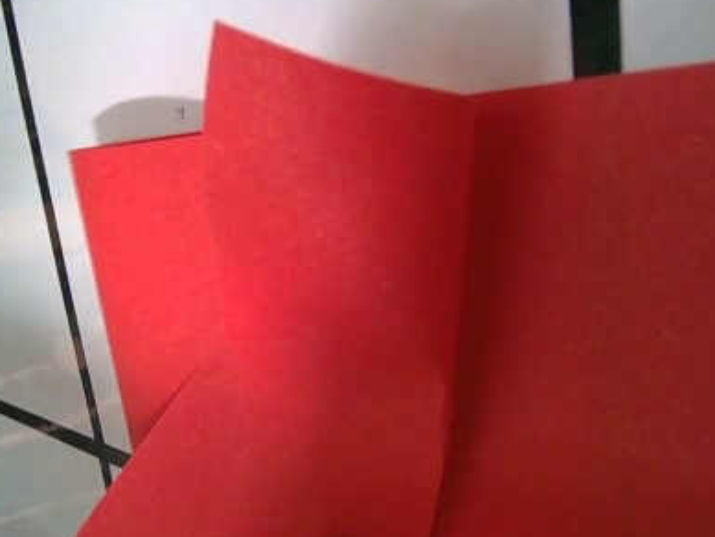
Estimate how far from the lens the spot at <0, 433> is. (in mm)
Answer: 173 mm
closer one? the spot at <199, 122> / the spot at <493, 473>
Answer: the spot at <493, 473>
What's the distance between the spot at <346, 333> and the spot at <342, 425> (mm)?
Answer: 12 mm
